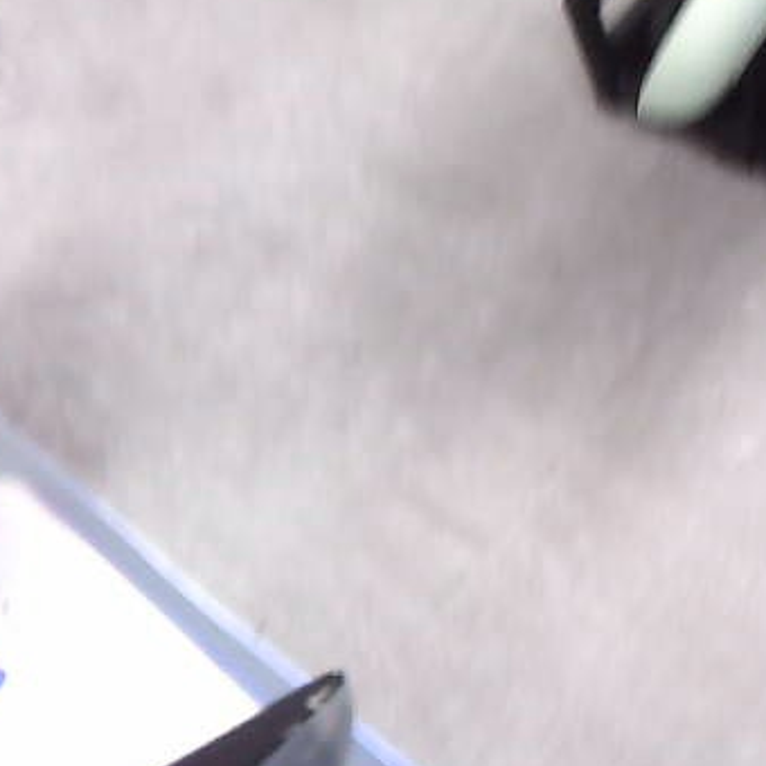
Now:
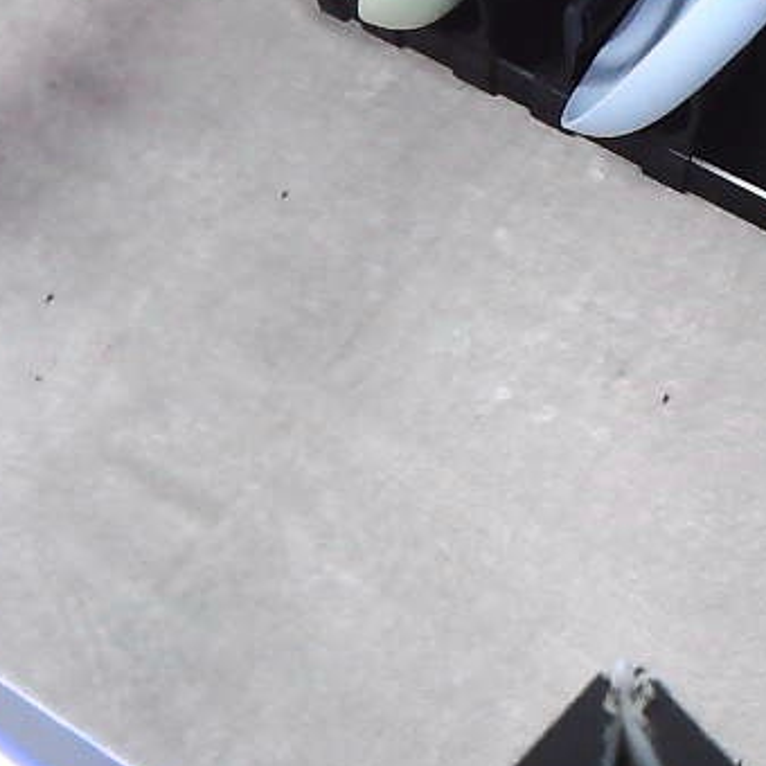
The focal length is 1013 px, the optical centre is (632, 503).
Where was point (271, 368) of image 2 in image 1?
[539, 419]
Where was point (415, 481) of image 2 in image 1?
[662, 526]
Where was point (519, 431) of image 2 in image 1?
[761, 484]
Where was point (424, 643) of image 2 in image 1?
[664, 678]
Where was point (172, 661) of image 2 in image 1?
[439, 676]
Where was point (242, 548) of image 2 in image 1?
[505, 579]
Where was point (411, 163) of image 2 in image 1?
[672, 238]
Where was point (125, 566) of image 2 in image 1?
[405, 589]
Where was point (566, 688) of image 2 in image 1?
out of view
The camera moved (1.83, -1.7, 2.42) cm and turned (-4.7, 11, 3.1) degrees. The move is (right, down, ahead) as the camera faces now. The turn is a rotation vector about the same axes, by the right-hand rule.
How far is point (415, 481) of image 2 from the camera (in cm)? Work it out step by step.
Match in image 1: (662, 526)
Lens distortion: small
Without the rotation = (662, 526) rotated by (4.7, -11, -3.1) degrees = (465, 446)
Disparity in x = 465 - 415 = 50 px
Pixels from centre = 465 - 632 = -167 px
Depth = (focal length · move right - pixels from centre · move ahead) / disparity = (1013 · 1.83 - (-167) · 2.42) / 50 = (1853.79 - (-404.14)) / 50 = 2257.93 / 50 = 45.2 cm
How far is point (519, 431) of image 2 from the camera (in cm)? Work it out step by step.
Match in image 1: (761, 484)
Lens distortion: small
Without the rotation = (761, 484) rotated by (4.7, -11, -3.1) degrees = (562, 399)
Disparity in x = 562 - 519 = 43 px
Pixels from centre = 562 - 632 = -70 px
Depth = (focal length · move right - pixels from centre · move ahead) / disparity = (1013 · 1.83 - (-70) · 2.42) / 43 = (1853.79 - (-169.4)) / 43 = 2023.19 / 43 = 47.1 cm
